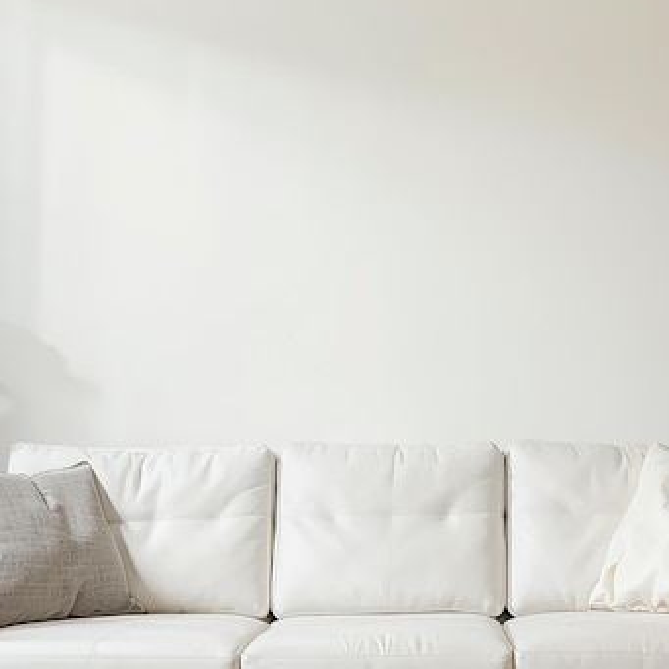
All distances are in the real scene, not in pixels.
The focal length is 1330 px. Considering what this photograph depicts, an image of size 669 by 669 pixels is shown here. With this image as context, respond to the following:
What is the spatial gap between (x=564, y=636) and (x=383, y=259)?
152 cm

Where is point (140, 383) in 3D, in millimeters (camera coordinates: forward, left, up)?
(4301, 623, -158)

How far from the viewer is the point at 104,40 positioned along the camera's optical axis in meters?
4.36

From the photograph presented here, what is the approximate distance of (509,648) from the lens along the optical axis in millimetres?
3196

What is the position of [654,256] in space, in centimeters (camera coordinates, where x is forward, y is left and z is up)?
(425, -103, 25)

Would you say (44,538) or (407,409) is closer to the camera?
(44,538)

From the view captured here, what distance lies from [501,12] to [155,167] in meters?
1.23

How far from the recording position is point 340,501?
3803mm

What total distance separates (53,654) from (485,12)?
2.42 m

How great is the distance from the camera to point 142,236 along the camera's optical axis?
14.2 ft

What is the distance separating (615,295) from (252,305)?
1171 millimetres

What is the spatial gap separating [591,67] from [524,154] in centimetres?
36

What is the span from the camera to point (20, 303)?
4.33 metres

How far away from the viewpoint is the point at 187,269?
4321 mm

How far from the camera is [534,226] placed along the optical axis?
4.27 m

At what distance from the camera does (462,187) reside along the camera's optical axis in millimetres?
4287

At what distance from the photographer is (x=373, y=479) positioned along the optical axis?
3811 mm

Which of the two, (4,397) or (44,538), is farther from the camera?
(4,397)

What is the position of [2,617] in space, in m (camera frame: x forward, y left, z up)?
(3.42, 0.84, -0.72)

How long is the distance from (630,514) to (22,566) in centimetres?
164
